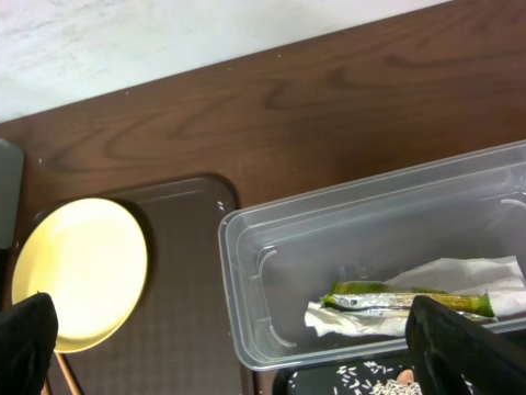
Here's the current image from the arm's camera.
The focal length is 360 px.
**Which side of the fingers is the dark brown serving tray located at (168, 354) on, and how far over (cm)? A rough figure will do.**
left: 7

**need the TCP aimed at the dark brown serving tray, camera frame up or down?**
down

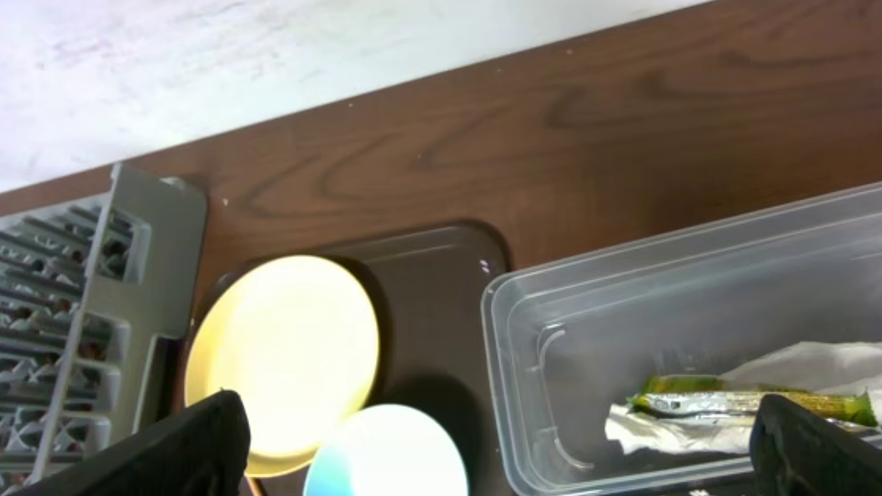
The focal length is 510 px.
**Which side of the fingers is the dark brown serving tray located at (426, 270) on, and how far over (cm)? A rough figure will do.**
left: 6

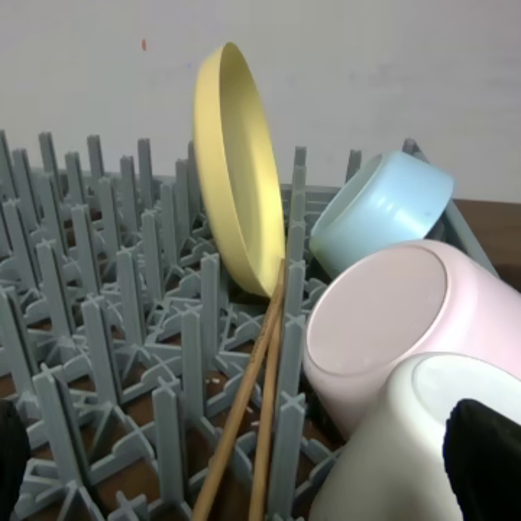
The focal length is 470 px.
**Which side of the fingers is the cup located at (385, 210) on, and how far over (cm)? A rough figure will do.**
right: 10

